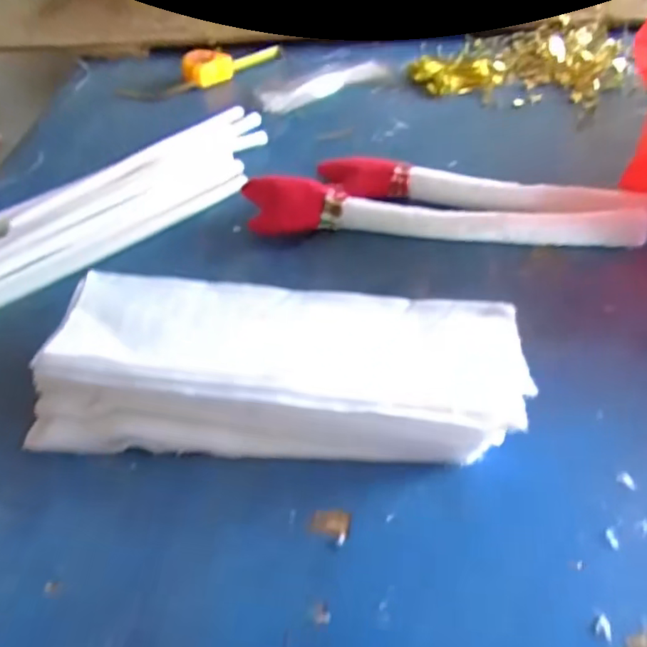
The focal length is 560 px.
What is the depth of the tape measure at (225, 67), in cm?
83.5
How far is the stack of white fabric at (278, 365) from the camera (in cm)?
42.7
